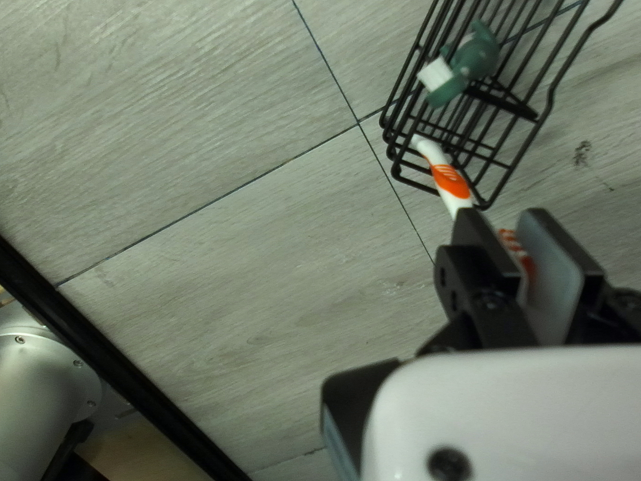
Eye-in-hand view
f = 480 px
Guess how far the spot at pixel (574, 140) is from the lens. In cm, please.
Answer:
34.7
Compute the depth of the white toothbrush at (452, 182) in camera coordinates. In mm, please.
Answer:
209
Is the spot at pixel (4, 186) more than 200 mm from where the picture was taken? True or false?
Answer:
True.
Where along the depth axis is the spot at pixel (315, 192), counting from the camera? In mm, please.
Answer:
373
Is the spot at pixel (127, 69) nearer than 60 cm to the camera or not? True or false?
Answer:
True.
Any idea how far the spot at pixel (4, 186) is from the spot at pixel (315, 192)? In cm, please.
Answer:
24.6
